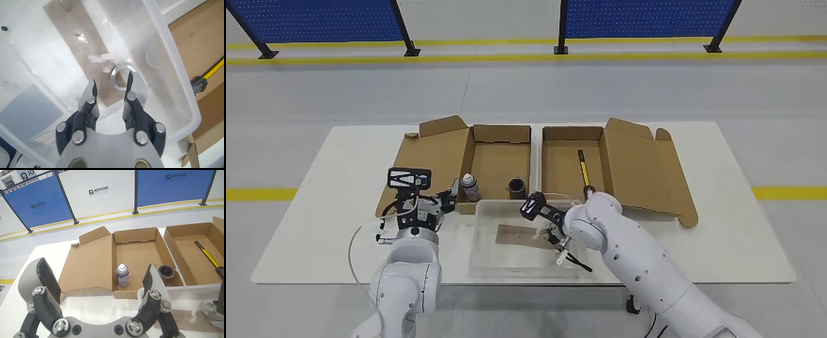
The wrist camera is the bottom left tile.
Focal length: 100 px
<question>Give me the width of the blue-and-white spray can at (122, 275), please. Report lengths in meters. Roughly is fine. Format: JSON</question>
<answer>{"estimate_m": 0.04}</answer>
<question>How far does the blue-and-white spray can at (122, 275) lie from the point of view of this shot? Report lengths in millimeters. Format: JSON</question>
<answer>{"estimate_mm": 325}</answer>
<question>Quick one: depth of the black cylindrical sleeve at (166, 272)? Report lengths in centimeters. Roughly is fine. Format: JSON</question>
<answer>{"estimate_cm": 33}</answer>
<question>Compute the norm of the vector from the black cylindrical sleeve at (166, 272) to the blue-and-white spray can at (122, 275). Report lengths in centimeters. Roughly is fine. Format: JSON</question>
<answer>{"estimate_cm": 15}</answer>
